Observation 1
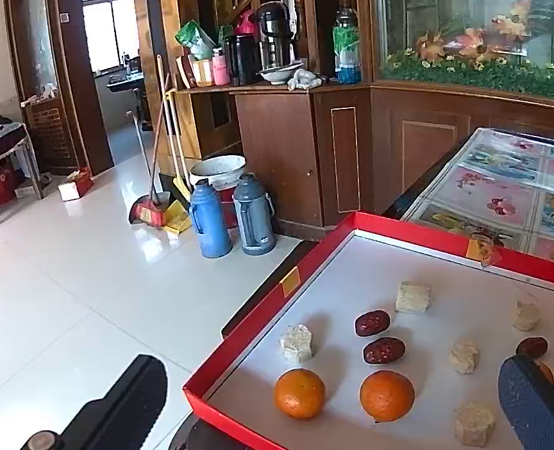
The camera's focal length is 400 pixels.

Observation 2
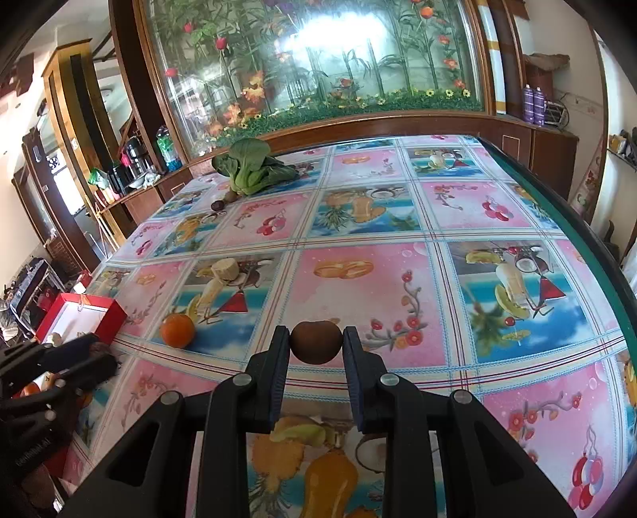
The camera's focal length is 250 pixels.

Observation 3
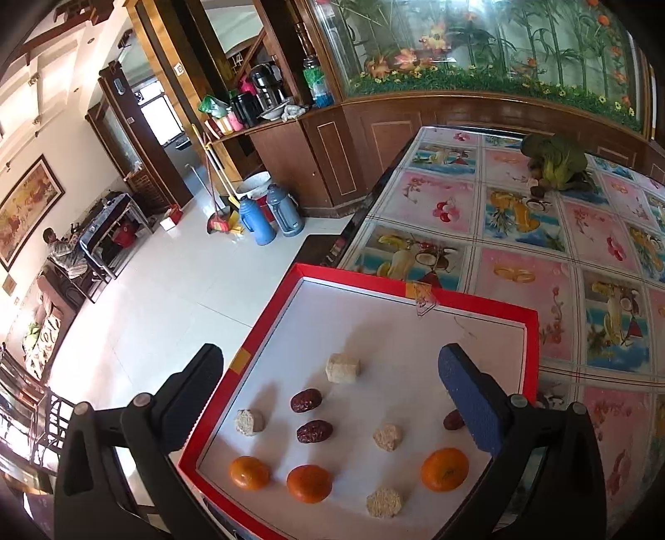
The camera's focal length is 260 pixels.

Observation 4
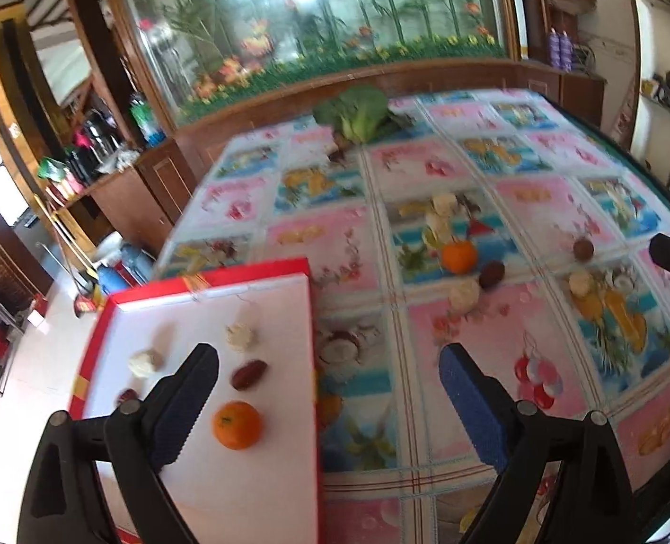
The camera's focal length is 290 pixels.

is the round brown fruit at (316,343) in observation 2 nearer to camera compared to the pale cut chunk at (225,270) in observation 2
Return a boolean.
true
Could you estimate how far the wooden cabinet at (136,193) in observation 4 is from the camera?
approx. 1.16 metres
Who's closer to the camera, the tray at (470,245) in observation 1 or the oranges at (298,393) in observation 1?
the oranges
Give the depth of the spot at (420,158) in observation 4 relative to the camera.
approx. 0.38 metres
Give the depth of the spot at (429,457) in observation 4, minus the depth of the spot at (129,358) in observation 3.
-1.23 metres
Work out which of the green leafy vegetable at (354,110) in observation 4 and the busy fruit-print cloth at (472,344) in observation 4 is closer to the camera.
the busy fruit-print cloth
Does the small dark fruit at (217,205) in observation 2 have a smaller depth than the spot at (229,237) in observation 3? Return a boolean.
true
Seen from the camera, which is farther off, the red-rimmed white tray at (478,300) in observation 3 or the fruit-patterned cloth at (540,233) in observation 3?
the fruit-patterned cloth
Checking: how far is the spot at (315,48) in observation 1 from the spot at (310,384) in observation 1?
approx. 1.52 metres
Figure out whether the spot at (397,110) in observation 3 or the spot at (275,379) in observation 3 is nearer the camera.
the spot at (275,379) in observation 3
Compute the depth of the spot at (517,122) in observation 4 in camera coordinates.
approx. 0.41 metres
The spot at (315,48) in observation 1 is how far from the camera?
approx. 1.50 metres
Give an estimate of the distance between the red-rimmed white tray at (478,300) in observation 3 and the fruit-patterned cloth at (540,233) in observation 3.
approx. 0.17 metres
